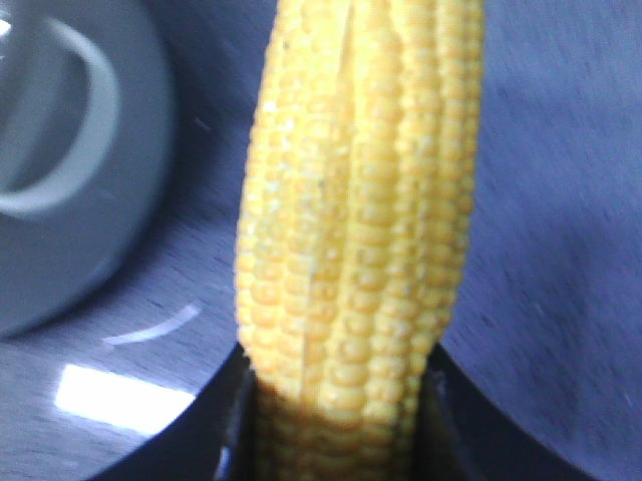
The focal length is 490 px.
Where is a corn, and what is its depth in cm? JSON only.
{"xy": [357, 202], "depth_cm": 8.2}
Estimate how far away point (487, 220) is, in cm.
28.1
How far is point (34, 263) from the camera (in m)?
0.238
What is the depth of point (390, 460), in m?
0.089
